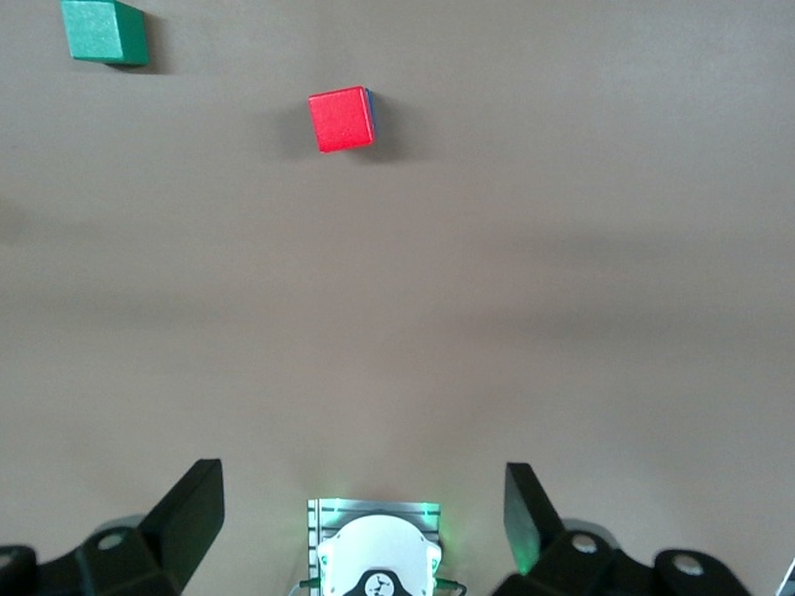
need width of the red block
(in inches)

2.1 inches

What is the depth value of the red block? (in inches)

16.7 inches

